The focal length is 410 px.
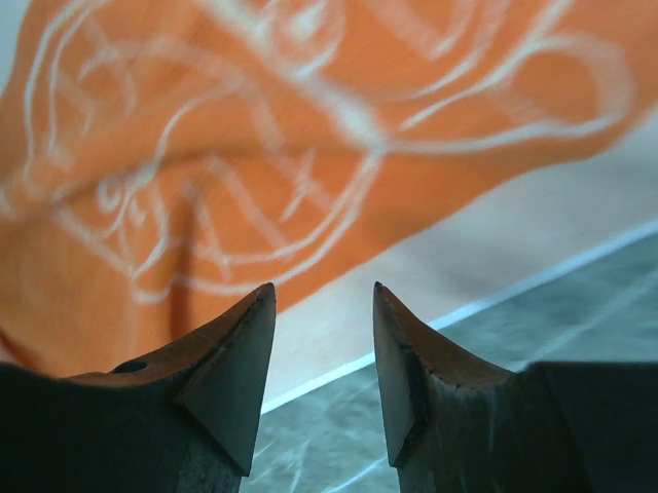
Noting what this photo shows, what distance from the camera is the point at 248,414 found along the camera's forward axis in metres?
0.106

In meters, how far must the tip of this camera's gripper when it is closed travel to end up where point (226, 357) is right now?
0.066

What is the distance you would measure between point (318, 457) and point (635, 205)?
0.742ft

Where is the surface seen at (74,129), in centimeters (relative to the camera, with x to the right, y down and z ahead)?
(-15.2, -6.7, 23.1)

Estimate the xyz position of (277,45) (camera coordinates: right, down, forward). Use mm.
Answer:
(-28, -93, 188)

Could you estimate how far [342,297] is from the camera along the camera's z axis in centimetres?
21.8

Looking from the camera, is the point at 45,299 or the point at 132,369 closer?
the point at 132,369

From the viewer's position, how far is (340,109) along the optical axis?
0.619 feet

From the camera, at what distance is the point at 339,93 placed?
187 millimetres

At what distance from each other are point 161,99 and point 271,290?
0.439 feet

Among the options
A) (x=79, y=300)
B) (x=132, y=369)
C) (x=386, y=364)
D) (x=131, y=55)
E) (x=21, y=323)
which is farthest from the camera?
(x=21, y=323)

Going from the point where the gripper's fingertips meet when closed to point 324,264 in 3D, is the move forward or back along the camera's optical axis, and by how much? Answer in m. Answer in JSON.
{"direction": "forward", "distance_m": 0.065}

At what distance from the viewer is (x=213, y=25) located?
0.192m

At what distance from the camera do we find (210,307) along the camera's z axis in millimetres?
244

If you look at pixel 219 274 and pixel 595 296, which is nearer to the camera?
pixel 595 296

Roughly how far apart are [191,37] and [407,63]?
10.7 cm

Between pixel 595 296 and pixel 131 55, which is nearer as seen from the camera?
pixel 595 296

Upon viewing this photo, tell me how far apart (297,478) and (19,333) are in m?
0.232

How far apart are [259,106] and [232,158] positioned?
30mm

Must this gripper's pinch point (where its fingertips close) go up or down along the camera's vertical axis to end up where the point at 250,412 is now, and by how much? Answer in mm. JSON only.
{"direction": "down", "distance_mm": 27}

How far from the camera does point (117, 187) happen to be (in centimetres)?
23.5

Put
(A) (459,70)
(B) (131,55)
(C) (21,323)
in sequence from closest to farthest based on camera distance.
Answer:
(A) (459,70) → (B) (131,55) → (C) (21,323)

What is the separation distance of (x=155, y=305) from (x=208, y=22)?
167 millimetres

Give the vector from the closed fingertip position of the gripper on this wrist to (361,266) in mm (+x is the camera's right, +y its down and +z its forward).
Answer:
(18, -7, 60)

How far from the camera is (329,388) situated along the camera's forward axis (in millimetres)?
240

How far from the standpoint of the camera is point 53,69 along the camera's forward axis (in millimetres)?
222

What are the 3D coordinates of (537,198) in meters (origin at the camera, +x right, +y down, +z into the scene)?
(0.089, -0.021, 0.179)
